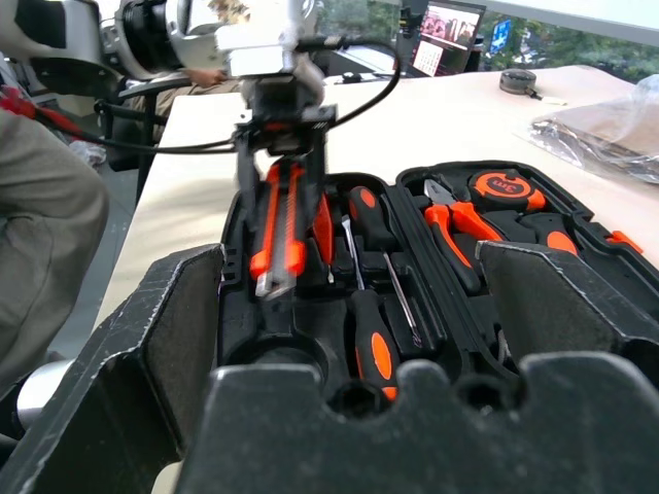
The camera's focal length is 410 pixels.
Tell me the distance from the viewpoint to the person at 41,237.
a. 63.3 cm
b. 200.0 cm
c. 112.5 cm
a.
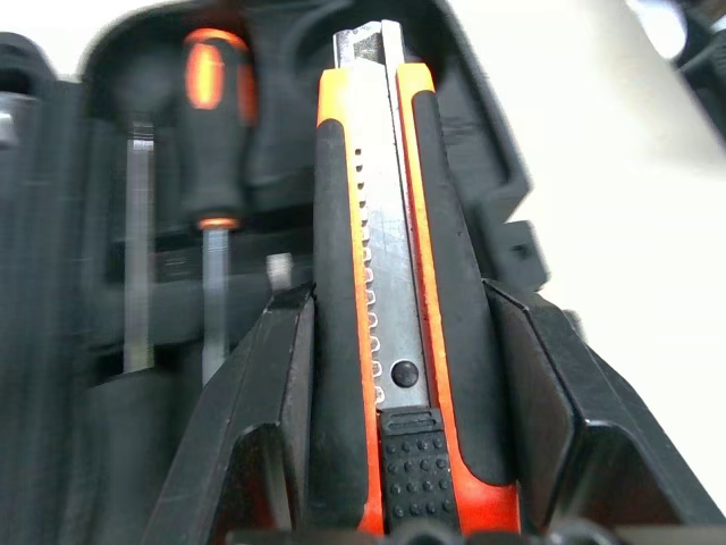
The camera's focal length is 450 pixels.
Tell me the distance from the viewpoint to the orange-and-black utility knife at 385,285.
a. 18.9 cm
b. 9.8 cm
b.
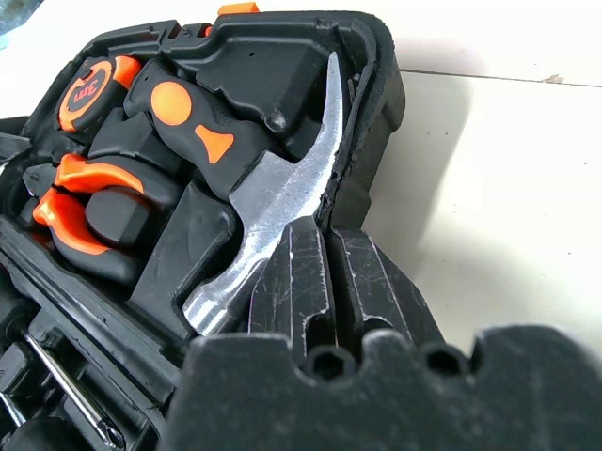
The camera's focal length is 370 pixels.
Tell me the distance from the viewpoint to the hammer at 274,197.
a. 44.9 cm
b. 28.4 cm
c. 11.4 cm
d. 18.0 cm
c.
